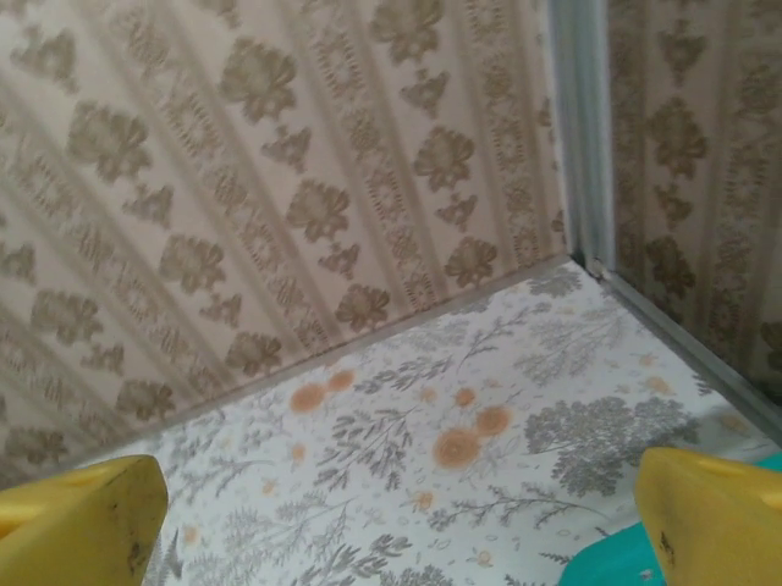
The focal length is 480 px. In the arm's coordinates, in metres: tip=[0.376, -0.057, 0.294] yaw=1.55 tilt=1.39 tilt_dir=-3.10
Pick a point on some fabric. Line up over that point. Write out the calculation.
Fabric: at (697, 64)
Where the gripper would land: below the image
Gap right in the image ~ 0.212 m
Gap up in the image ~ 0.312 m
Image right, in the arm's axes = (cos(yaw), sin(yaw)) = (cos(1.55), sin(1.55)) = (0.021, 1.000)
Image up, in the arm's axes = (-sin(yaw), cos(yaw)) = (-1.000, 0.021)
Move = gap right * image right + gap up * image up = 0.212 * (0.021, 1.000) + 0.312 * (-1.000, 0.021) = (-0.308, 0.219) m
Target = tip + move = (0.376, -0.057) + (-0.308, 0.219) = (0.068, 0.162) m
Distance to move = sqrt((-0.308)**2 + 0.219**2) = 0.378 m
Already lined up (within 0.02 m)? 0.378 >= 0.02, so no
